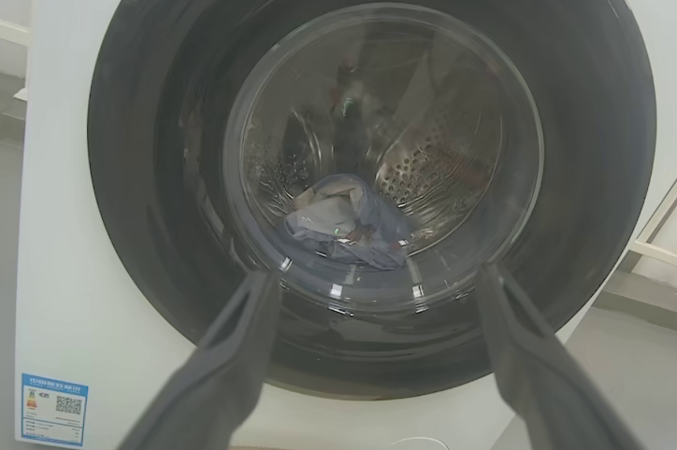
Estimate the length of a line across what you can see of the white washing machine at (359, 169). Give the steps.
Actual span ≈ 58.7 cm
Endpoints: (24, 154), (672, 183)
Apparent span = sqrt((672 - 24)^2 + (183 - 154)^2) = 649 px
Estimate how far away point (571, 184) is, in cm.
41.3
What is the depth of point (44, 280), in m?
0.395
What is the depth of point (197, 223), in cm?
38.5
